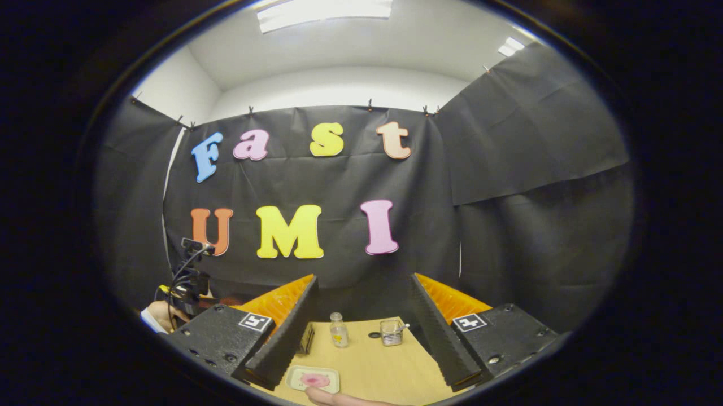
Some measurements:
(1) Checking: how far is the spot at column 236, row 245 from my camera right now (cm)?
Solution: Its depth is about 76.9 cm.
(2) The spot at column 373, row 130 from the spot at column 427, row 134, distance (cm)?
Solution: Roughly 36.2 cm.
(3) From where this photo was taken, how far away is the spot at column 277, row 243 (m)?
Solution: Roughly 0.829 m.
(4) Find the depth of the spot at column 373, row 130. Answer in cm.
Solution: I'd say 102.4 cm.
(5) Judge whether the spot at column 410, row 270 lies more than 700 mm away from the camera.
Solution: Yes.
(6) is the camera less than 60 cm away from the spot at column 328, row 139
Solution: No.
